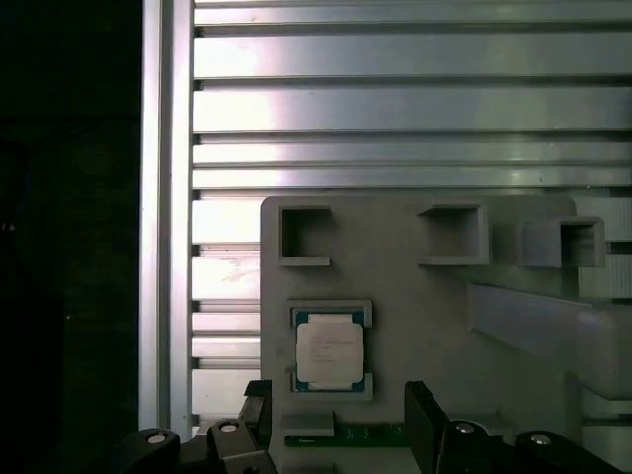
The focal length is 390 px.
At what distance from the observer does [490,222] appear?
10.62 inches

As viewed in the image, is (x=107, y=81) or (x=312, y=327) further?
(x=107, y=81)

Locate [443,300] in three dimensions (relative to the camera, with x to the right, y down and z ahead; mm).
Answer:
(89, 41, 267)

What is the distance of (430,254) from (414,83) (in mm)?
124

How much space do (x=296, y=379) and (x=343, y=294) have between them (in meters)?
0.06

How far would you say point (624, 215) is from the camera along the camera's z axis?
273 millimetres

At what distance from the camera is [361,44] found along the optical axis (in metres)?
0.28

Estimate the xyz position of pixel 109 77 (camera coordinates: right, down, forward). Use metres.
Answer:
(-0.600, -0.479, 1.136)

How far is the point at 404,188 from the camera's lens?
0.910 feet

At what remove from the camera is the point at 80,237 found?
1132 mm

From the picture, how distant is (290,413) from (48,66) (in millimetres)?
1327

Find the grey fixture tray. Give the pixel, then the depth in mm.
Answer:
(434, 337), 267 mm

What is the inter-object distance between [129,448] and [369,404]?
0.20m

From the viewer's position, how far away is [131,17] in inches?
44.95

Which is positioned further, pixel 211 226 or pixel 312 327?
pixel 211 226

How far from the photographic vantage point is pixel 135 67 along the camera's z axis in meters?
1.14

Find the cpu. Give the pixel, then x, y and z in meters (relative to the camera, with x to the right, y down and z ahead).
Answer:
[328, 356], at (0.009, 0.074, 0.252)

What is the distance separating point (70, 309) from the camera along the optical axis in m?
1.12

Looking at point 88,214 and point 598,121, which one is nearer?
point 598,121
